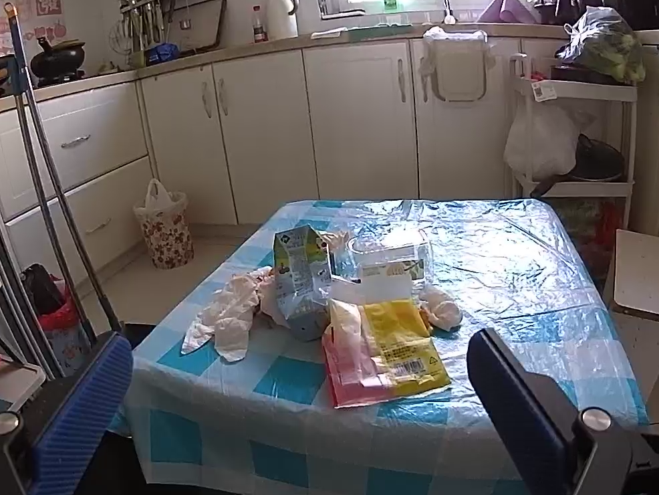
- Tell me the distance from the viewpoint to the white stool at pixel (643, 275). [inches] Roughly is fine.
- 25 in.
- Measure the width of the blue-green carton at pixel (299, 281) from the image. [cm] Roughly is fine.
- 6 cm
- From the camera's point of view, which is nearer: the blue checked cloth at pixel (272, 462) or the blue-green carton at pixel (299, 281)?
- The blue checked cloth is closer.
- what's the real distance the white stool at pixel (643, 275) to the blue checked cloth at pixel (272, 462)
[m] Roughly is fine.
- That's roughly 0.81 m.
